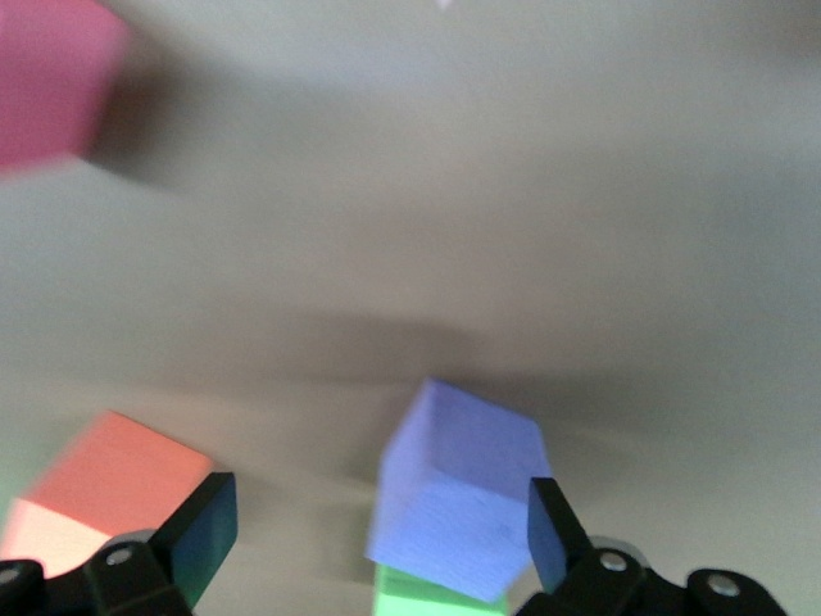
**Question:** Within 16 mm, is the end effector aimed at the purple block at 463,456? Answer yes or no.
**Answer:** no

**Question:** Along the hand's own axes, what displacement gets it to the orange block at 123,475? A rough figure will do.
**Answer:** left 130 mm, down 22 mm and forward 72 mm

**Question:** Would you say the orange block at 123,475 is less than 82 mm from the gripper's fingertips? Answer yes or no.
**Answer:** no

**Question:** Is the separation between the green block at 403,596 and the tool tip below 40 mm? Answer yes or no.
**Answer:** no

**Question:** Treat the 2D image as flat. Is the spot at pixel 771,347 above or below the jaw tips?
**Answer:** above

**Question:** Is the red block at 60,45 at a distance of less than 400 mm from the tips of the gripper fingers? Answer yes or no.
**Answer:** yes

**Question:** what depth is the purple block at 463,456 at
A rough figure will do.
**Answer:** 194 mm

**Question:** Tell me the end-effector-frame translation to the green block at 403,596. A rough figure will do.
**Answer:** right 6 mm, down 61 mm and forward 39 mm

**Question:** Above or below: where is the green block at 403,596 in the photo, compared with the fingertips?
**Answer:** below

